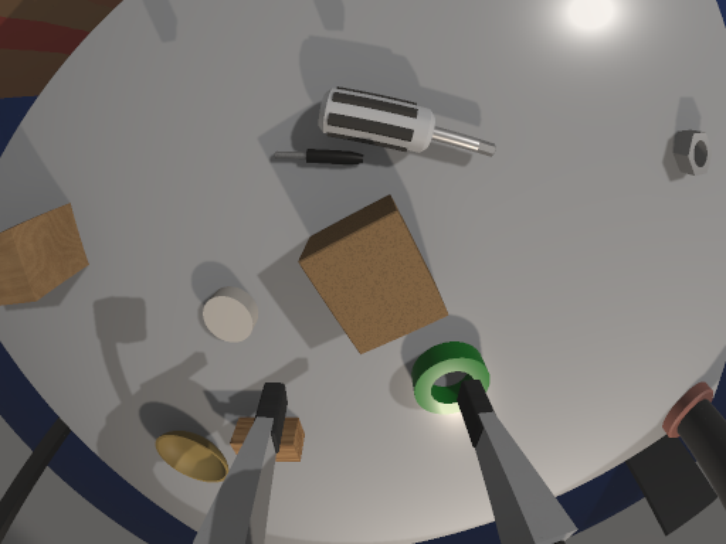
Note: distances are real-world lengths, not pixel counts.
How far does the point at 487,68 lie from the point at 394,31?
0.06m

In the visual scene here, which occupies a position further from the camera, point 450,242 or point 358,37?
point 450,242

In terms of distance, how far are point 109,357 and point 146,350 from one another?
0.05 metres

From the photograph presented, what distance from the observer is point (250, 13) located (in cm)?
14.3

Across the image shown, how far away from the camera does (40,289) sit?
0.15 meters

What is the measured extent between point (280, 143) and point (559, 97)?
0.552 feet

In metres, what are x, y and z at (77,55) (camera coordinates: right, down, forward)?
(-0.200, -0.151, 0.140)

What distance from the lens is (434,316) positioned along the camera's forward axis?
0.17 metres

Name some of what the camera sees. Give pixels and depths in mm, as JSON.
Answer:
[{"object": "plug", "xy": [324, 156], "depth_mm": 171}, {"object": "block", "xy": [288, 441], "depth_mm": 237}, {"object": "screwdriver", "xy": [389, 122], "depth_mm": 149}, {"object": "nut", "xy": [685, 152], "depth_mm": 154}, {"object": "bowl", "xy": [192, 455], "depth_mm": 289}, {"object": "cap", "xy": [230, 313], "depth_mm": 204}]

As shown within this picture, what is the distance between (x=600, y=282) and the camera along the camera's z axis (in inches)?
8.29

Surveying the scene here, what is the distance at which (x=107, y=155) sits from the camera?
0.17 meters

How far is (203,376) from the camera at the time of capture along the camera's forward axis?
0.804 ft

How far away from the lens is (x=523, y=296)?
21.5 cm

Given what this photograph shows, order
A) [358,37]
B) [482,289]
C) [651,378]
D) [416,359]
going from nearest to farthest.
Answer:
1. [358,37]
2. [482,289]
3. [416,359]
4. [651,378]

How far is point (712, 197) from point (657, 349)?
15.7cm

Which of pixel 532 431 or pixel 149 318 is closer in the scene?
pixel 149 318

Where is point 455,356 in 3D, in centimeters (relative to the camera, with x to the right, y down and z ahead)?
(6.1, 5.6, 21.3)

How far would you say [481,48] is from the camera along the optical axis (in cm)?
15.2
